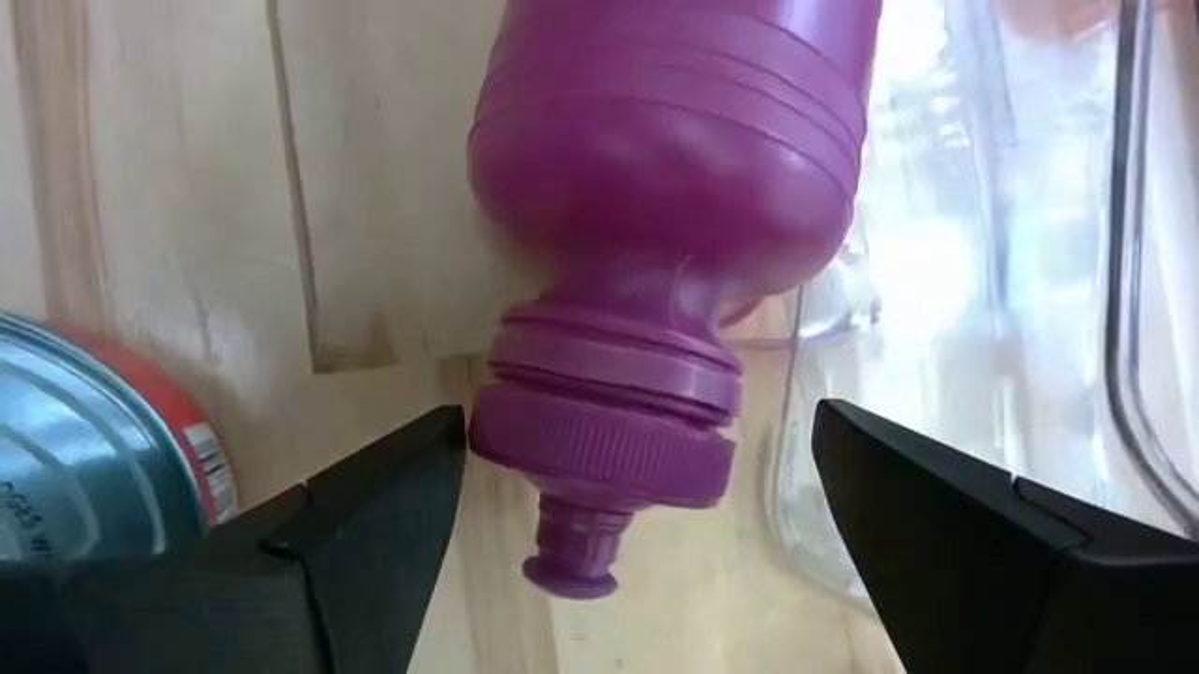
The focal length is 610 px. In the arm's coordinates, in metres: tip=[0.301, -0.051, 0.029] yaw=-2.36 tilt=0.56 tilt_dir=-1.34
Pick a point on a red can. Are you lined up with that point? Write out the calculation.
Red can: pixel (94, 450)
Going straight down, the gripper lands at: (653, 441)
Gap right in the picture: about -0.088 m
Gap up in the picture: about -0.002 m
Picture right, in the arm's axes = (cos(yaw), sin(yaw)) = (cos(-2.36), sin(-2.36)) = (-0.710, -0.704)
Picture up, in the arm's axes = (-sin(yaw), cos(yaw)) = (0.704, -0.710)
Move = gap right * picture right + gap up * picture up = -0.088 * (-0.710, -0.704) + (-0.002) * (0.704, -0.710) = (0.061, 0.063) m
New position = tip + move = (0.301, -0.051) + (0.061, 0.063) = (0.362, 0.012) m
Distance to move = sqrt(0.061^2 + 0.063^2) = 0.088 m
Lined up (within 0.02 m)? 0.088 >= 0.02, so no
